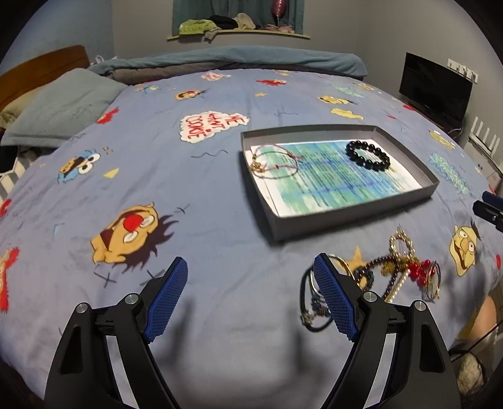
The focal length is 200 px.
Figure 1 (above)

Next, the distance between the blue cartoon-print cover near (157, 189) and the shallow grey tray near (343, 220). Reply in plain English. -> Straight line: 0.239 meters.
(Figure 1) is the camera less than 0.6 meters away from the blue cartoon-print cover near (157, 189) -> Yes.
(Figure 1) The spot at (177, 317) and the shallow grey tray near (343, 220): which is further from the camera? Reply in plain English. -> The shallow grey tray near (343, 220), by depth.
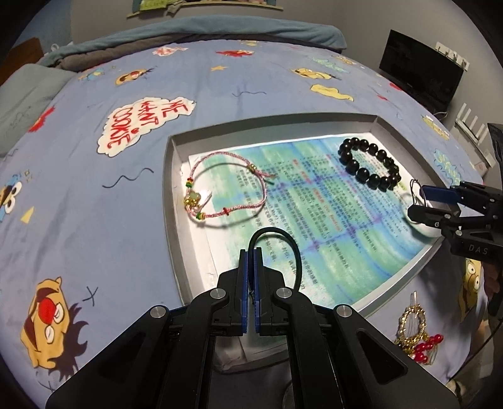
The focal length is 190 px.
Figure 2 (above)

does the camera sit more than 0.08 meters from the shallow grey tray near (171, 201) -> Yes.
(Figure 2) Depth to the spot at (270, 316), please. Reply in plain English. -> About 0.067 meters from the camera.
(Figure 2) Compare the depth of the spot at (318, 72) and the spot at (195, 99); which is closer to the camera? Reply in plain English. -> The spot at (195, 99) sits closer.
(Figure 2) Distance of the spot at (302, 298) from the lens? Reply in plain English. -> Around 0.072 meters.
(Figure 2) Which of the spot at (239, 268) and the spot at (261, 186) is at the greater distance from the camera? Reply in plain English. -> I'd go with the spot at (261, 186).
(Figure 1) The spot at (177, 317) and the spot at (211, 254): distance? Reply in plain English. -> I get 0.068 meters.
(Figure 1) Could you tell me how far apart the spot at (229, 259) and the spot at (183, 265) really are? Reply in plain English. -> Around 0.072 meters, point to point.
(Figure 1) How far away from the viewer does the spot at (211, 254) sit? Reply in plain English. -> Roughly 0.177 meters.
